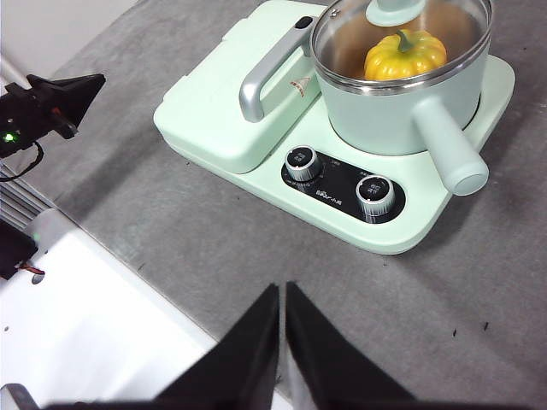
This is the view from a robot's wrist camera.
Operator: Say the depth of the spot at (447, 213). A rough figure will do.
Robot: approx. 39 centimeters
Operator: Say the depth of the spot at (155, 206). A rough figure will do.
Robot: approx. 52 centimeters
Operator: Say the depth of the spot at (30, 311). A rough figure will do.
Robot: approx. 48 centimeters
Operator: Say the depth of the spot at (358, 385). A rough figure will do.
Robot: approx. 7 centimeters
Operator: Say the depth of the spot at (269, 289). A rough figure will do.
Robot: approx. 12 centimeters
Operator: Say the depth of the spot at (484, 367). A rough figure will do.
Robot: approx. 31 centimeters
